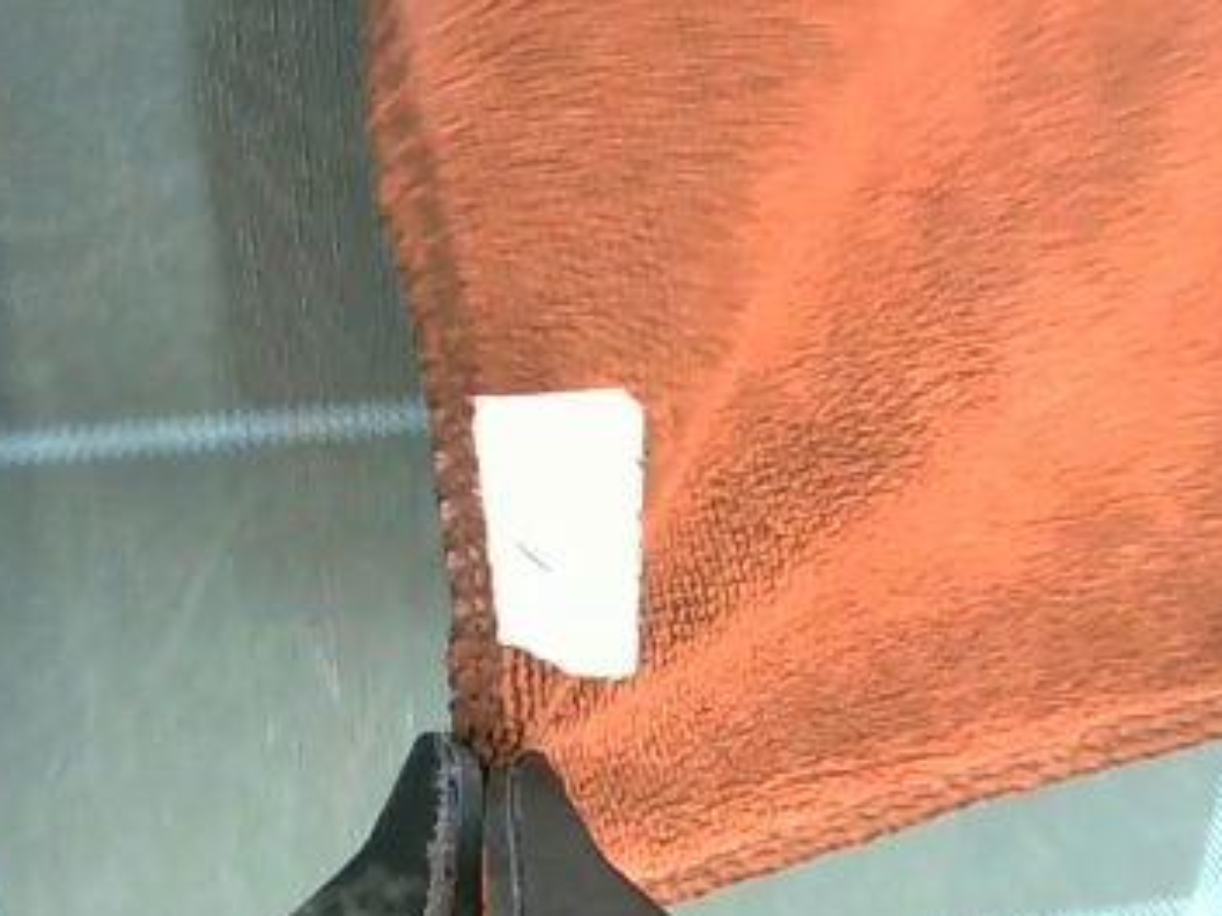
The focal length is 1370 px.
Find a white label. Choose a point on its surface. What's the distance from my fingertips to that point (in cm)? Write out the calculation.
Where the fingertips would meet: at (482, 778), depth ≈ 14.9 cm
White label: at (557, 529), depth ≈ 16.1 cm
Forward = object depth - fingertip depth = 16.1 - 14.9 = 1.2 cm
Right of the fingertips ≈ 0.8 cm
Down from the fingertips ≈ -2.8 cm
Total distance = sqrt(forward^2 + right^2 + down^2) = sqrt(1.2^2 + 0.8^2 + (-2.8)^2) = 3.1 cm
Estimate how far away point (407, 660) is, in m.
0.20
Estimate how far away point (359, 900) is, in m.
0.10
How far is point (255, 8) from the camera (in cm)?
16.0
